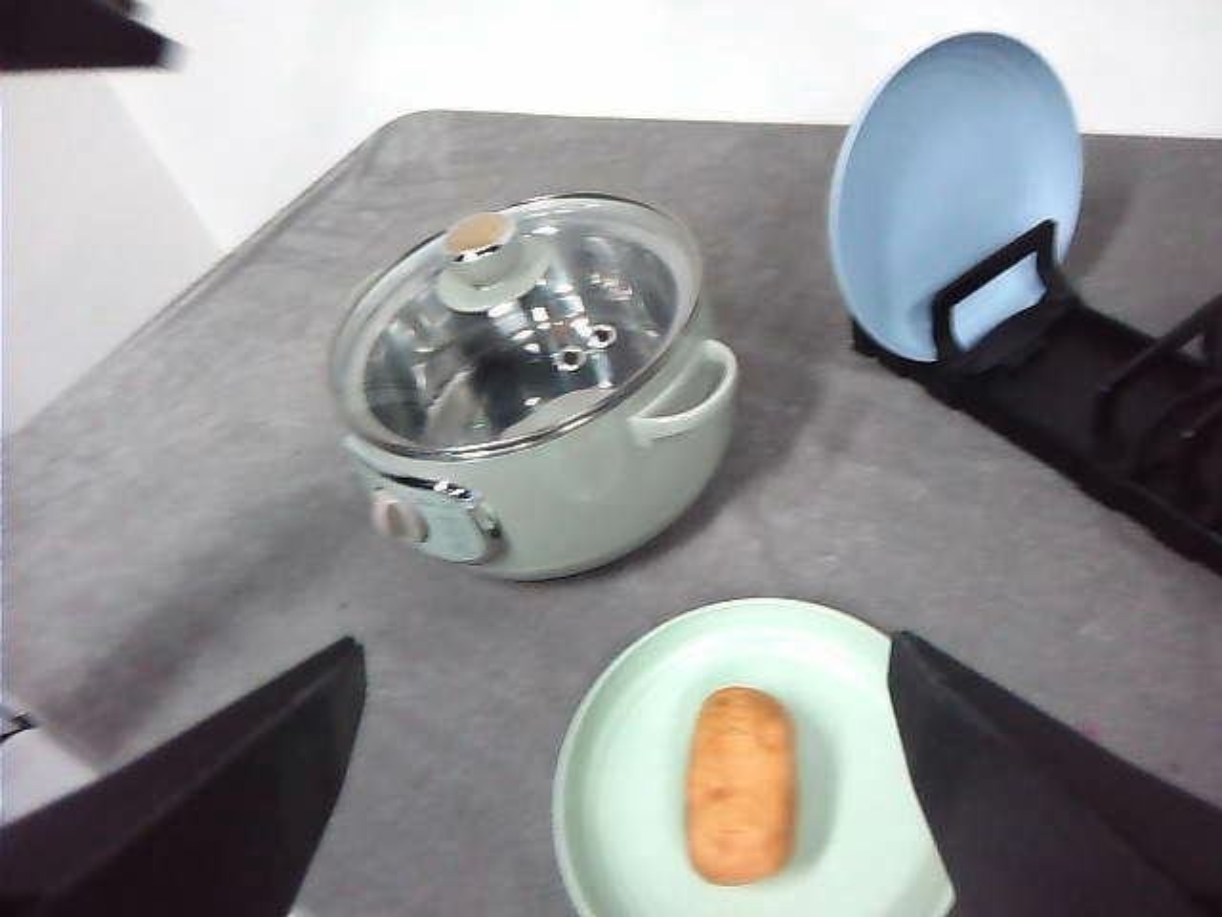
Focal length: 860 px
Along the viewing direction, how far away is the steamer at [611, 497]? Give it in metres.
0.490
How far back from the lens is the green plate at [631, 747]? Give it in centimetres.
46.1
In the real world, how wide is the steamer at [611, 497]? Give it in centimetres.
22.3
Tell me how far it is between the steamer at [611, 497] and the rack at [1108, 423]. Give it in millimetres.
280
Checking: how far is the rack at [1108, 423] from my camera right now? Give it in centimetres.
48.4
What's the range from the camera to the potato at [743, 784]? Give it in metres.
0.388
